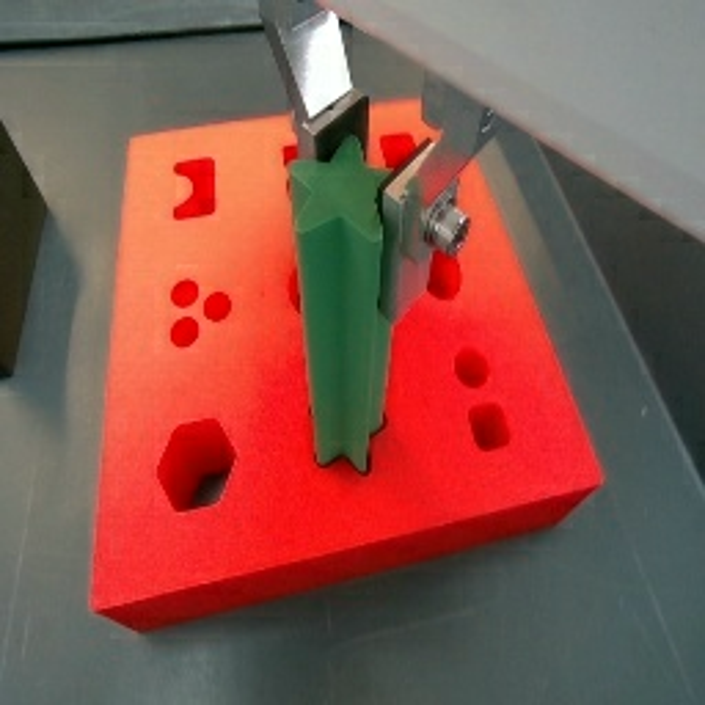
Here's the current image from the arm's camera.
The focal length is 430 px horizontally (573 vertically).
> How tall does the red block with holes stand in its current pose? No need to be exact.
0.05 m
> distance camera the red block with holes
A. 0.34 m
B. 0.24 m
B
